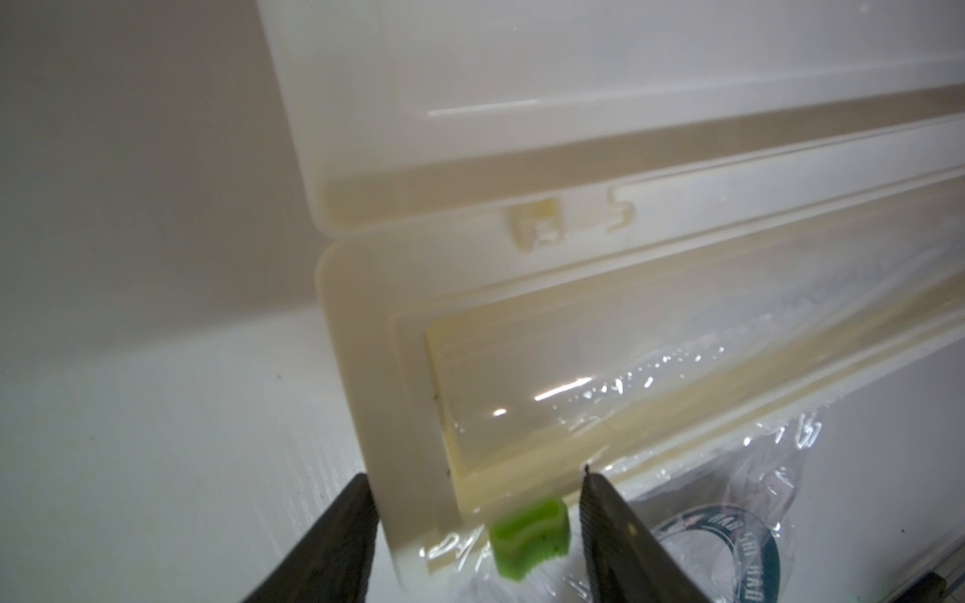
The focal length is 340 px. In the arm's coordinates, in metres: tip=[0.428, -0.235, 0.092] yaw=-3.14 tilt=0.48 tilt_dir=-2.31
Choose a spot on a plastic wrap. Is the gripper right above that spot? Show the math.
Plastic wrap: pixel (715, 513)
Going straight down, the gripper lands at: (432, 395)
Gap right in the picture ≈ 0.200 m
Gap up in the picture ≈ -0.107 m
Picture right, in the arm's axes = (cos(yaw), sin(yaw)) = (cos(-3.14), sin(-3.14)) = (-1.000, -0.002)
Picture up, in the arm's axes = (-sin(yaw), cos(yaw)) = (0.002, -1.000)
Move = gap right · picture right + gap up · picture up = 0.200 · (-1.000, -0.002) + (-0.107) · (0.002, -1.000) = (-0.200, 0.107) m
New position = tip + move = (0.428, -0.235) + (-0.200, 0.107) = (0.228, -0.128) m
Length of the move = √((-0.200)² + 0.107²) = 0.227 m
Lined up (within 0.02 m)? 0.227 ≥ 0.02, so no
